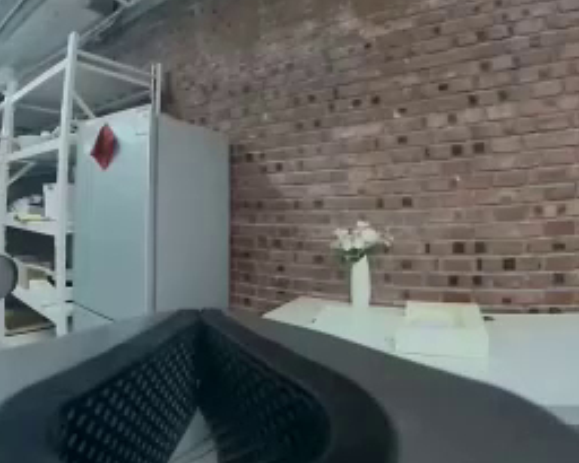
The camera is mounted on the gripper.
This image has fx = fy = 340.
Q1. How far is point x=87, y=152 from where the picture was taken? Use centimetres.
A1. Approximately 126.4 cm.

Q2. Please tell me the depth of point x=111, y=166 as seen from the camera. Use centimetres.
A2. Depth: 119.5 cm.

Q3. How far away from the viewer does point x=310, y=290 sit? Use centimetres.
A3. Its depth is about 153.6 cm.

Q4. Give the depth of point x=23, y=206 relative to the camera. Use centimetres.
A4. Close to 172.4 cm.

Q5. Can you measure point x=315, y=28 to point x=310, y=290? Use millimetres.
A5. Around 1182 mm.

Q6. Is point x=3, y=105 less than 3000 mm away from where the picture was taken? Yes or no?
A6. yes

